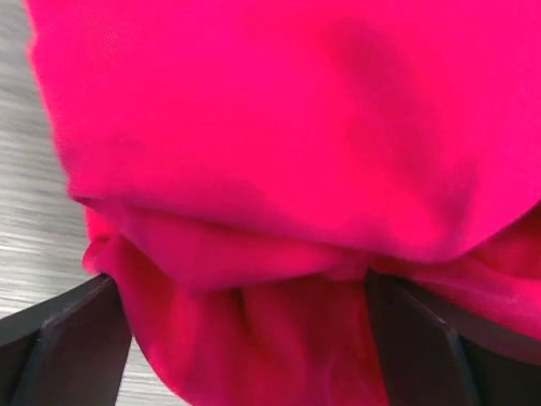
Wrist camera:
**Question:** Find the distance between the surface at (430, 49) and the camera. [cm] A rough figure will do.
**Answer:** 11 centimetres.

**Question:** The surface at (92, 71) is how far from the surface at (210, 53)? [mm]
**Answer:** 30 millimetres.

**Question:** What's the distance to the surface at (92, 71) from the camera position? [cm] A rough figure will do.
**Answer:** 11 centimetres.

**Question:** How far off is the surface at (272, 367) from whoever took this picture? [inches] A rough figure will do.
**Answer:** 5 inches.

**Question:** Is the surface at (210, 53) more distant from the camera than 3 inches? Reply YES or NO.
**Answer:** YES.

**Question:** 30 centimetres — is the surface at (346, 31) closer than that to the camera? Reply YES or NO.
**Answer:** YES.

